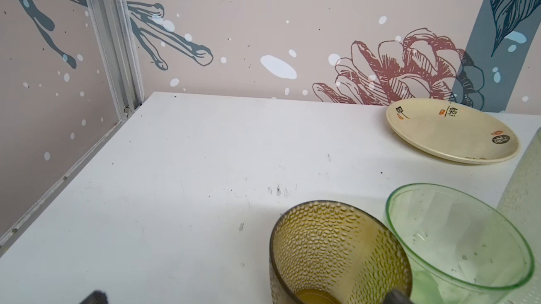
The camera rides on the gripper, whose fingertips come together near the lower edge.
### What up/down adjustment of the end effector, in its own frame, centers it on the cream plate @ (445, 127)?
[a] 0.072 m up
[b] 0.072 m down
[b] 0.072 m down

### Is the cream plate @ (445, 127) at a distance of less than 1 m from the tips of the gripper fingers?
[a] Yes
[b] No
[a] Yes

